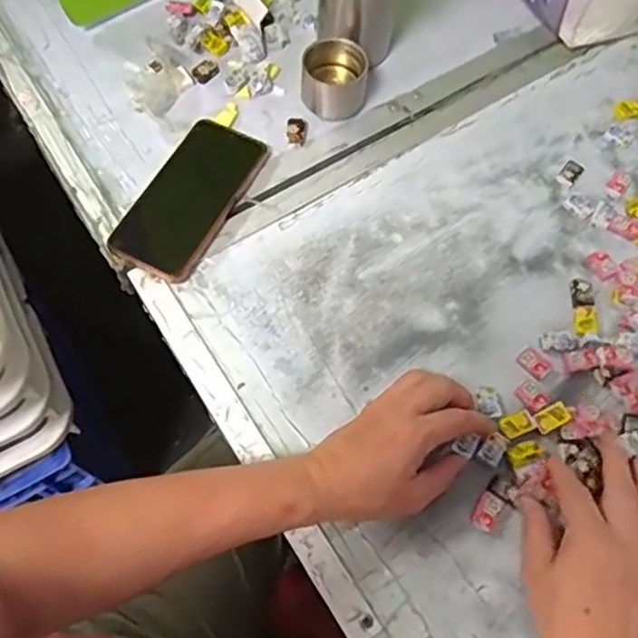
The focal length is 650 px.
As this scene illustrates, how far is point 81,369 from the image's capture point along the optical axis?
1099 millimetres

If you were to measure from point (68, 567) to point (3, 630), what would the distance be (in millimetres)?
43

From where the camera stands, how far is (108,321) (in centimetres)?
111.5

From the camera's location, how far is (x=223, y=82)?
65.1 cm

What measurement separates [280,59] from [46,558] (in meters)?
0.516

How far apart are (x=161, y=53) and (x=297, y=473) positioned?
44.8 cm

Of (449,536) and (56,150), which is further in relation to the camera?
(56,150)

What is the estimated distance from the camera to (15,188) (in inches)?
48.19

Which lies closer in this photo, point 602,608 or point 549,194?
point 602,608

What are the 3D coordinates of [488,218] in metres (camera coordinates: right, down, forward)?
(0.158, -0.093, 0.604)

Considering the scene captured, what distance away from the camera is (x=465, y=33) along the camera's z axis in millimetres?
692

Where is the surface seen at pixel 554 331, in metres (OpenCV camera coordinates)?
(0.201, 0.010, 0.552)

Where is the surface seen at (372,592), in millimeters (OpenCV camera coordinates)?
(39, 199, 471)

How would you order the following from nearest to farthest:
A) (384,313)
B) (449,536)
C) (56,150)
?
(449,536), (384,313), (56,150)

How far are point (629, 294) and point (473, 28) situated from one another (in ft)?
1.103

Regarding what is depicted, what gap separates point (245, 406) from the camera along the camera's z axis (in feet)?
1.729

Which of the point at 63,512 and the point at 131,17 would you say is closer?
the point at 63,512

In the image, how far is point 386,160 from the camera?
24.75 inches

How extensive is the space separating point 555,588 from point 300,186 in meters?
0.398

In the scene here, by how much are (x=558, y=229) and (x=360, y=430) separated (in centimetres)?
28.1

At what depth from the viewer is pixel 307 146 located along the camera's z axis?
0.629 metres

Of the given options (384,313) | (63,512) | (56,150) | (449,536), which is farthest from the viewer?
(56,150)

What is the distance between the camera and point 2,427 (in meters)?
0.614
